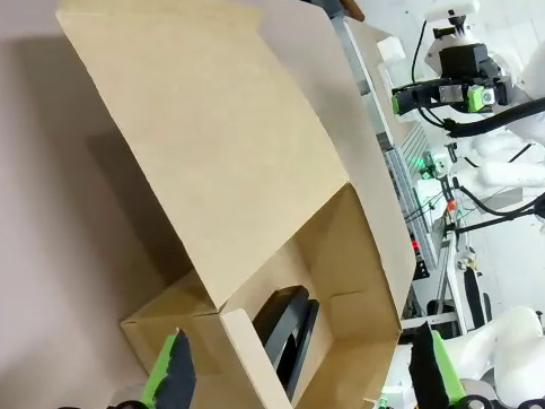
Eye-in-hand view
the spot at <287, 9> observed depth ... 611 mm.
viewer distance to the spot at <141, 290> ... 266 mm.
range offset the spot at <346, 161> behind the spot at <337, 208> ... 236 mm.
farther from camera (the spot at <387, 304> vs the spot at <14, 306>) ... The spot at <387, 304>.
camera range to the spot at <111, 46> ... 198 mm.
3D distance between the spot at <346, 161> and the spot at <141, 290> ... 451 mm.
